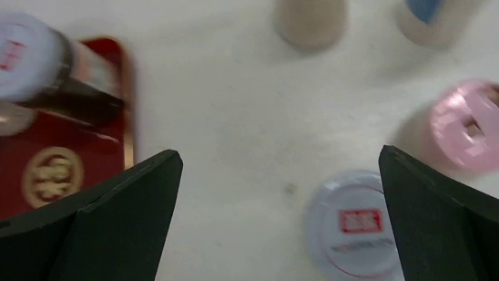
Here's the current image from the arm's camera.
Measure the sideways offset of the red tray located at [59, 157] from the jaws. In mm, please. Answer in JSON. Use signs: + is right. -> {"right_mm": -202}
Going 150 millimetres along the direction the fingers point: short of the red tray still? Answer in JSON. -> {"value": false}
